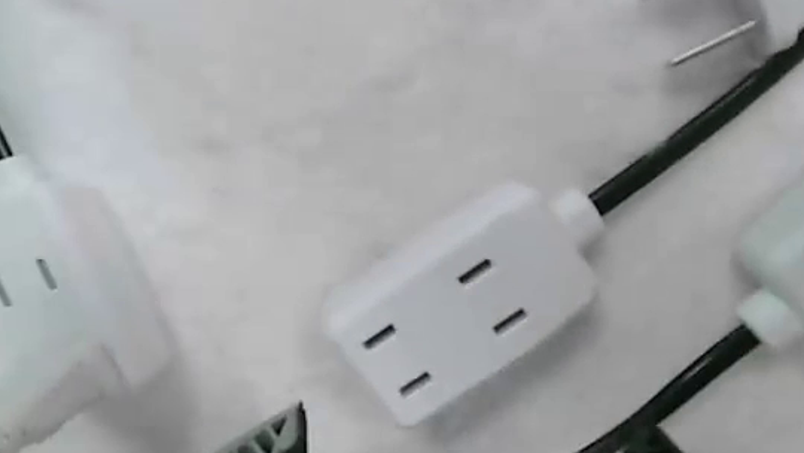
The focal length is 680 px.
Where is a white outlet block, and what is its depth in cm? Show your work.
Location: (465, 300)
Edges: (356, 371), (597, 212)
Size in the image = sqrt((597 - 356)**2 + (371 - 212)**2) = 289 px
Physical size ~ 5.3 cm
Depth = focal length * physical size / size in the image = 680 * 5.3 / 289 = 12.5 cm
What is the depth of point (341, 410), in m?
0.15
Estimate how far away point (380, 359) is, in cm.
12.9
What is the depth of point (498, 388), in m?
0.14
